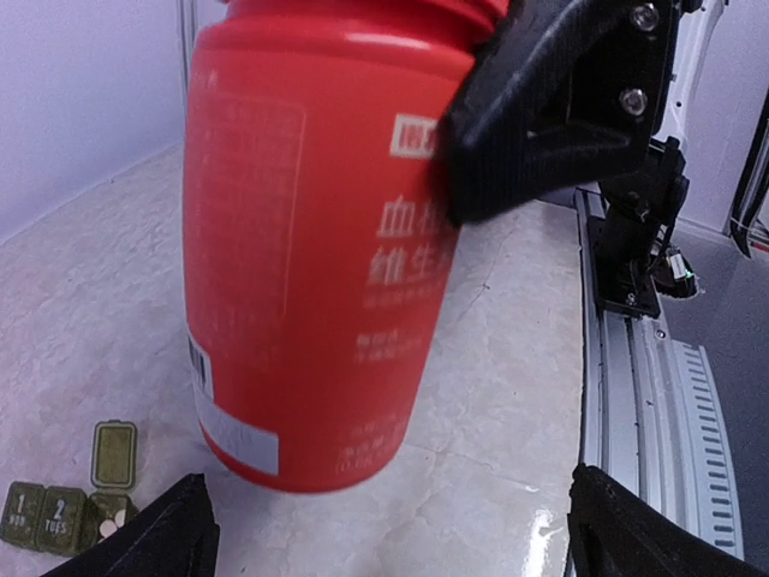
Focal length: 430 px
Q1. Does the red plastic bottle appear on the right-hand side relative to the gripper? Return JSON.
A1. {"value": false}

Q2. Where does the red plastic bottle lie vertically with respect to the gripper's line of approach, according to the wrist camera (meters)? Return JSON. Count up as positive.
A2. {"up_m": 0.068}

